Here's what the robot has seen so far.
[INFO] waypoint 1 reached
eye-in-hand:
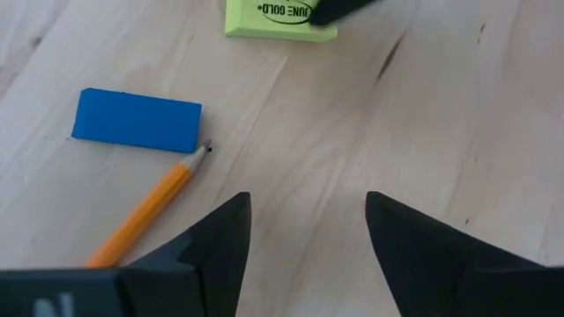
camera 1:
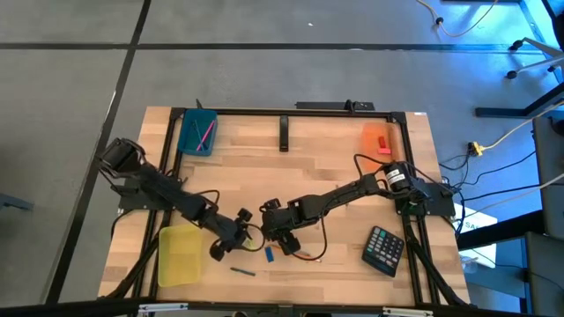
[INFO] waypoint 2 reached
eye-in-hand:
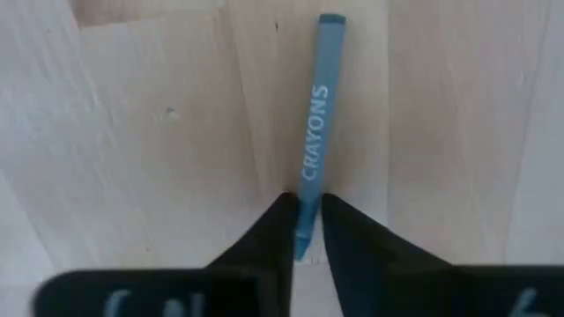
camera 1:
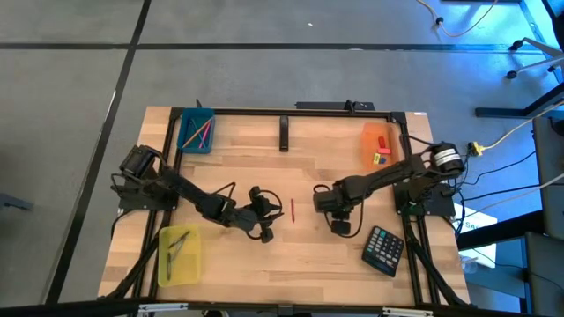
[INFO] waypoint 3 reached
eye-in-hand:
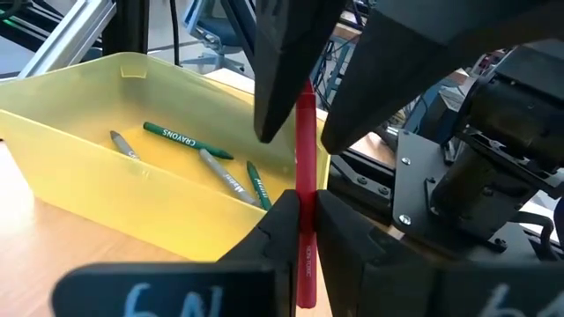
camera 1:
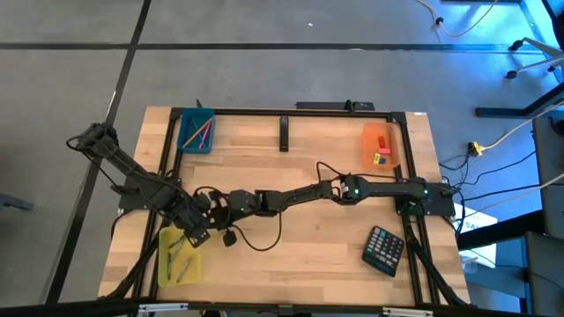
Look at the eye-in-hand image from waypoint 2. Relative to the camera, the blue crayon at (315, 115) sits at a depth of 9.2 cm.
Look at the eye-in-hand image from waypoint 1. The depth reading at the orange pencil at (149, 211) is 10.8 cm.
